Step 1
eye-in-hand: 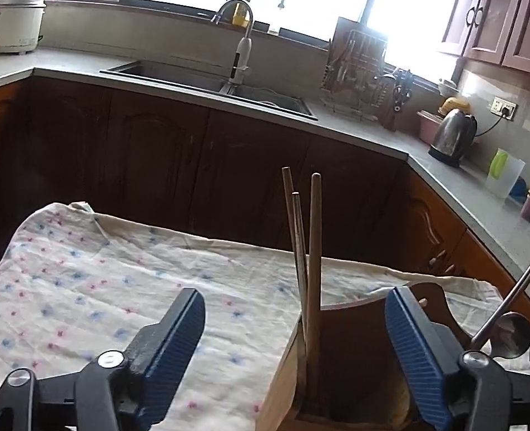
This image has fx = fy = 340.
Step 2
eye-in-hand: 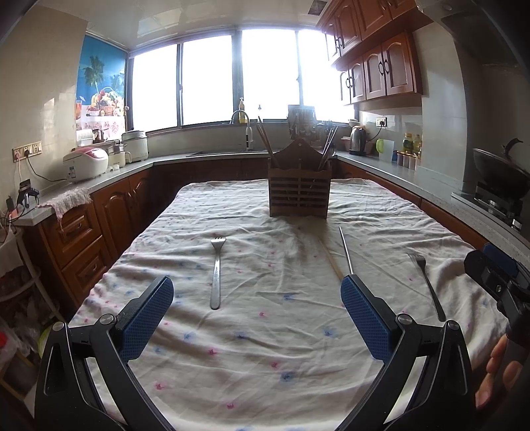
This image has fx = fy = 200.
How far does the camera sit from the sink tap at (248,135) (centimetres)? 175.2 cm
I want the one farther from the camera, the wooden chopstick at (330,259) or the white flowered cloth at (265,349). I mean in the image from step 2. The wooden chopstick
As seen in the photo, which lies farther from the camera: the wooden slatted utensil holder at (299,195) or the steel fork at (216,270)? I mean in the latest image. The wooden slatted utensil holder
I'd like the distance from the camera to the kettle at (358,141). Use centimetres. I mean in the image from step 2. 138.5 cm
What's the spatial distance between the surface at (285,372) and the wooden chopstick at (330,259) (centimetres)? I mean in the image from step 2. 21.1 cm
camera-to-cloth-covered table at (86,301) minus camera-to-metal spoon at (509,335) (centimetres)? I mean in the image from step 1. 14.1 cm
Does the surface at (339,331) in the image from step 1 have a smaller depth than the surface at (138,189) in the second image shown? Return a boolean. True
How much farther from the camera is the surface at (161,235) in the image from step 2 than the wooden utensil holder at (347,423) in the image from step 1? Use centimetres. 23.8 cm
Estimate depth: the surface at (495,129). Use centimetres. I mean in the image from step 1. 134.4 cm
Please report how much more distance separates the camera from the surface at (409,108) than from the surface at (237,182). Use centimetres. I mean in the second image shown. 26.9 cm
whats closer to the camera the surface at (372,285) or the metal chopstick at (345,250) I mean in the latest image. The surface at (372,285)
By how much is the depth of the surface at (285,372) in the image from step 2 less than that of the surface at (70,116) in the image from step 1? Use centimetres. 91.4 cm
